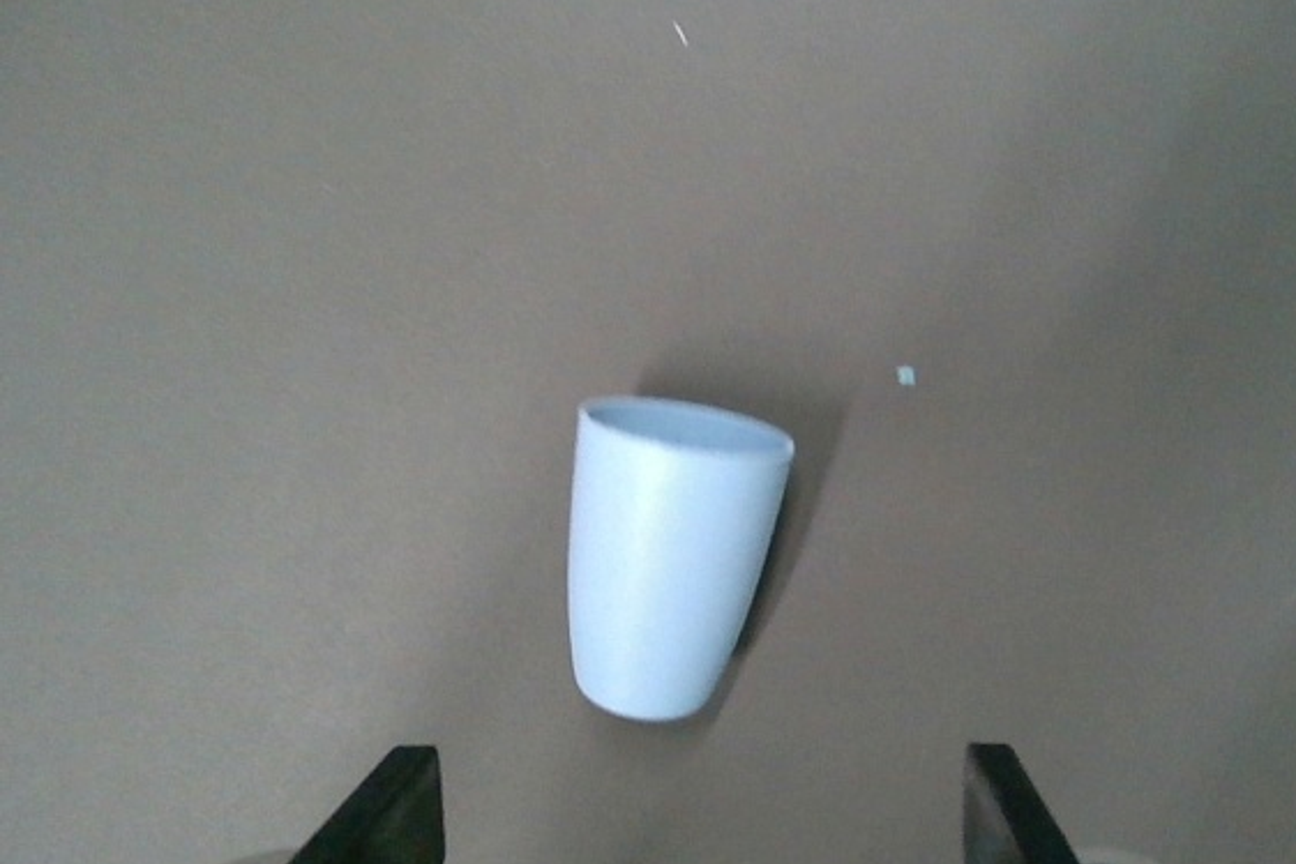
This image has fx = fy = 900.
[request] Can you estimate how wide the cup @ x=669, y=565 actually is? Answer in cm. Roughly is fine.
[reply] 7 cm
[request] What's the span of the cup @ x=669, y=565 along its longest direction? Answer in cm. Roughly is fine.
[reply] 12 cm
